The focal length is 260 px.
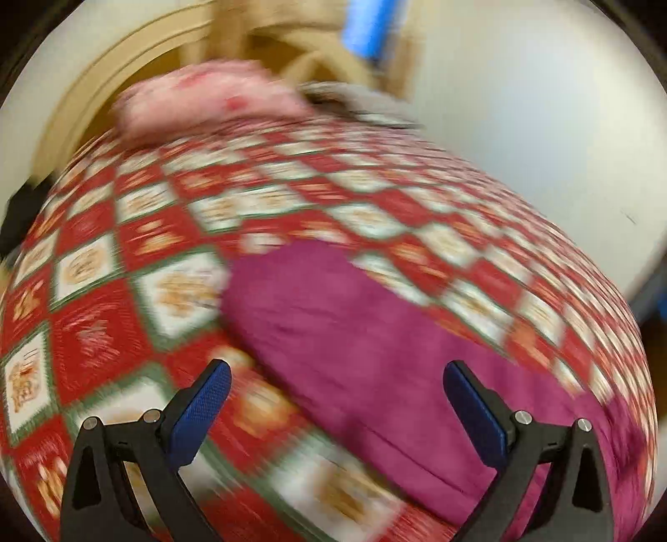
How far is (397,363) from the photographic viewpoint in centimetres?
19.1

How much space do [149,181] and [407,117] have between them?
1367 mm

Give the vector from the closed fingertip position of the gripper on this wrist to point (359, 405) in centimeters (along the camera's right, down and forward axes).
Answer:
(1.5, 4.4, 2.8)

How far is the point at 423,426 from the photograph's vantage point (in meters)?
0.15

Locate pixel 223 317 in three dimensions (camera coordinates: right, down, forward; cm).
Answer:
(-8.6, 2.3, 18.2)

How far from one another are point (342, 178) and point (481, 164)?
1.82m

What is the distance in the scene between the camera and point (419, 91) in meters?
1.44

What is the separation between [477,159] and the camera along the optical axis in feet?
5.33

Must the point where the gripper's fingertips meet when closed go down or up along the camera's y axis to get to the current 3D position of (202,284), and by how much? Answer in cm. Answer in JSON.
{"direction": "up", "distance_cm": 3.7}

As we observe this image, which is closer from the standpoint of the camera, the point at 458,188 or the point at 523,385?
the point at 523,385

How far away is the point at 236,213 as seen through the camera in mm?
285

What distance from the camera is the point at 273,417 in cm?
14.4

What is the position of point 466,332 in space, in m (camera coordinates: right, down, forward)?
(0.141, 0.049, 0.251)

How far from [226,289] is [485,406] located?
0.569 ft

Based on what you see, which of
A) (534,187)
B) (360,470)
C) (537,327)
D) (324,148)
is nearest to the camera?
(360,470)

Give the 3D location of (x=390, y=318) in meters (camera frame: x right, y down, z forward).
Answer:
(0.048, 0.027, 0.222)

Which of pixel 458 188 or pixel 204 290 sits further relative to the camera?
pixel 458 188

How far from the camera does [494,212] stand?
0.56m

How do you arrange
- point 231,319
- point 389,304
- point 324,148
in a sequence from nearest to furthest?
point 231,319 < point 389,304 < point 324,148

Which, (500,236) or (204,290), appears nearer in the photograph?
(204,290)

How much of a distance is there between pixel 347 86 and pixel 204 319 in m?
1.28

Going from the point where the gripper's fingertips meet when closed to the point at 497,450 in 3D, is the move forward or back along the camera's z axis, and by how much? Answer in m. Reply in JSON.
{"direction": "back", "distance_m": 0.074}

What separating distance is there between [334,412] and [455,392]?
85 mm

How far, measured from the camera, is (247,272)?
189mm

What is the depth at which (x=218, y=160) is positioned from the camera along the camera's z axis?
39.0cm

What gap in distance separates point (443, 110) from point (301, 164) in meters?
1.90

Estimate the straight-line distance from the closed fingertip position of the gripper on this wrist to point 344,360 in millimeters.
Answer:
52
